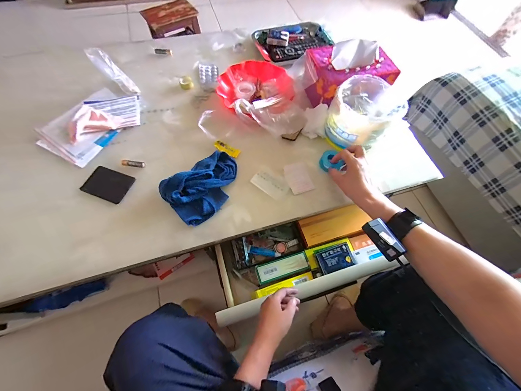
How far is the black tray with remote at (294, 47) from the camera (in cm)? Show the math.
Edges: (258, 49), (330, 37)
Physical span ≈ 23.6 cm
Span in pixels = √((330 - 258)² + (49 - 37)²) = 73 px
Focal length ≈ 220 px
Distance from the camera = focal length × physical span / span in pixels = 220 × 23.6 / 73 = 71.1 cm
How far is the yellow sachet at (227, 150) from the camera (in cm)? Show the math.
Edges: (214, 143), (239, 155)
Physical span ≈ 6.6 cm
Span in pixels = √((239 - 214)² + (155 - 143)²) = 28 px
Distance from the camera = focal length × physical span / span in pixels = 220 × 6.6 / 28 = 51.9 cm
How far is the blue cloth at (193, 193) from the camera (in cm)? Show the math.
Edges: (163, 199), (235, 159)
Physical span ≈ 17.1 cm
Span in pixels = √((235 - 163)² + (199 - 159)²) = 82 px
Distance from the camera = focal length × physical span / span in pixels = 220 × 17.1 / 82 = 45.9 cm
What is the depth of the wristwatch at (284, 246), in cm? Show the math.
Edges: (274, 250), (299, 242)
Physical span ≈ 7.5 cm
Span in pixels = √((299 - 274)² + (250 - 242)²) = 26 px
Distance from the camera = focal length × physical span / span in pixels = 220 × 7.5 / 26 = 63.5 cm
